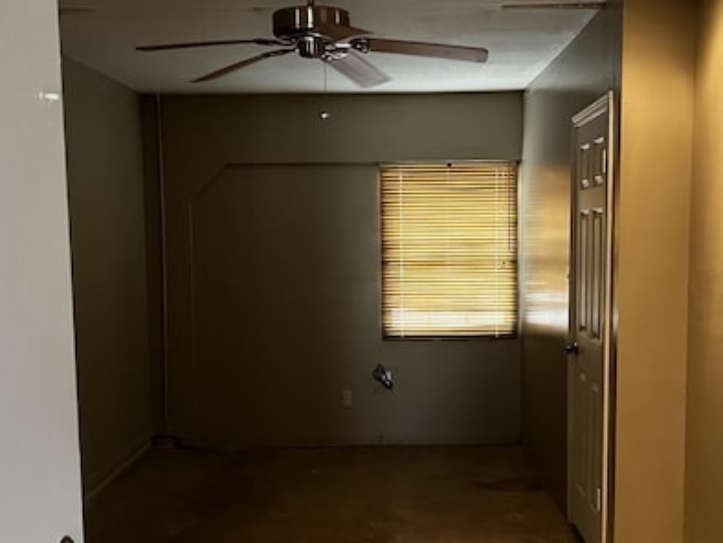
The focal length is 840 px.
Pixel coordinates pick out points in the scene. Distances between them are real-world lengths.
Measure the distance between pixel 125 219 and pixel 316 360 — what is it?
155 cm

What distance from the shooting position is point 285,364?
5797 mm

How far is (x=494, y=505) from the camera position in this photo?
4.46 m

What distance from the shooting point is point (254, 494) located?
476 cm

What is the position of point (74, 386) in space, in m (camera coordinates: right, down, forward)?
(-0.40, 0.16, 1.19)

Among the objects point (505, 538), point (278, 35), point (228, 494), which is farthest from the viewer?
point (228, 494)

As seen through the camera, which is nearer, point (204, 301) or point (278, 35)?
point (278, 35)

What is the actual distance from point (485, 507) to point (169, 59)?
2.86 m

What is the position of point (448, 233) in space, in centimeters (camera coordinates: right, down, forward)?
(60, -25, 575)

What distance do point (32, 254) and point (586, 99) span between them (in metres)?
3.12

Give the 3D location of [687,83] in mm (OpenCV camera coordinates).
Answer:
(1208, -696, 3110)

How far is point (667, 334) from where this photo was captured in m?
3.15

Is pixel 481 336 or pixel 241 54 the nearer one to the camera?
pixel 241 54

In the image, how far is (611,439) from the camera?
3.24 m

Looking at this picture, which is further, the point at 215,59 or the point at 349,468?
the point at 349,468

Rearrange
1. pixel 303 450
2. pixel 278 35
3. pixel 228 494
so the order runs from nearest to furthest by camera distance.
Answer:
pixel 278 35 < pixel 228 494 < pixel 303 450

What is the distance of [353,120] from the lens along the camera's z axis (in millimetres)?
5628

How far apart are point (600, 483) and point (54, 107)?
283 cm

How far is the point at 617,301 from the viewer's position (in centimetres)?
318

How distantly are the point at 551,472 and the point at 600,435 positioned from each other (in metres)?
1.33

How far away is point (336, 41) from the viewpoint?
2856 mm

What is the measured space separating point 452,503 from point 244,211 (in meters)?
2.44

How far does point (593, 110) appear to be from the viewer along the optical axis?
350 cm
